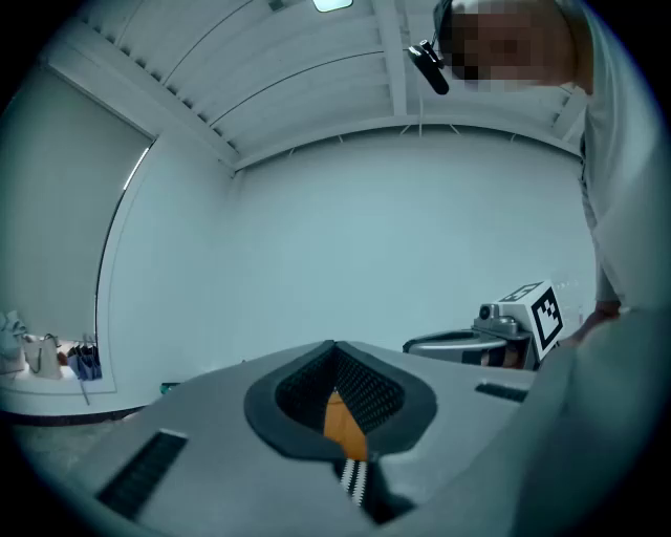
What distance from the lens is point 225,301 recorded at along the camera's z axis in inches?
53.57

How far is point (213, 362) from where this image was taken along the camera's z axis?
1.248 meters

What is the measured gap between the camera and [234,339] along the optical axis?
123.4cm

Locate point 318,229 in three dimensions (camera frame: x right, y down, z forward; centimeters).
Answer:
(-12.9, -30.5, 124.0)

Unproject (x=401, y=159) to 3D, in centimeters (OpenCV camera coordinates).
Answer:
(58.6, -94.6, 117.6)

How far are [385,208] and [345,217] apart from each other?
312 mm

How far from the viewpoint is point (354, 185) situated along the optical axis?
4.082ft

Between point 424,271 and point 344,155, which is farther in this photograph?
point 344,155

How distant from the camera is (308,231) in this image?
1259 millimetres

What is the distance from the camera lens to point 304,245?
1238 millimetres

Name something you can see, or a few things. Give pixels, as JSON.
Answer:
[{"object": "sofa", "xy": [341, 420]}]

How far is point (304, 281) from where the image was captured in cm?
116.8

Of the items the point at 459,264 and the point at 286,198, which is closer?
the point at 459,264

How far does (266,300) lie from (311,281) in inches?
16.90

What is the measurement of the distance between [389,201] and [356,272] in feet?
1.959

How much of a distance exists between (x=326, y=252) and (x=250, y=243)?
81.1 centimetres

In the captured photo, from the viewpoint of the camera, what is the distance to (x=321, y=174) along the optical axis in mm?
1376
